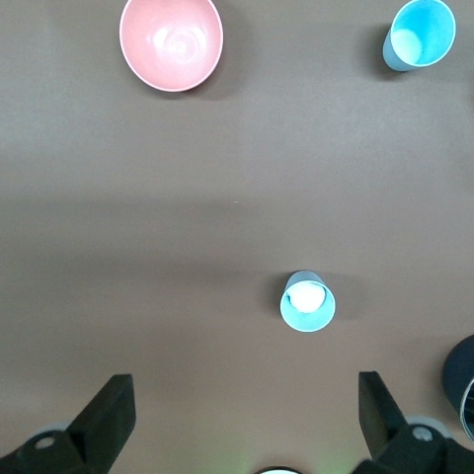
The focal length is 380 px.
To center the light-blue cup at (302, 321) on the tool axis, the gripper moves 58 millimetres to the right and 108 millimetres down.
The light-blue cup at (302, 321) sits 409 millimetres from the gripper's fingertips.
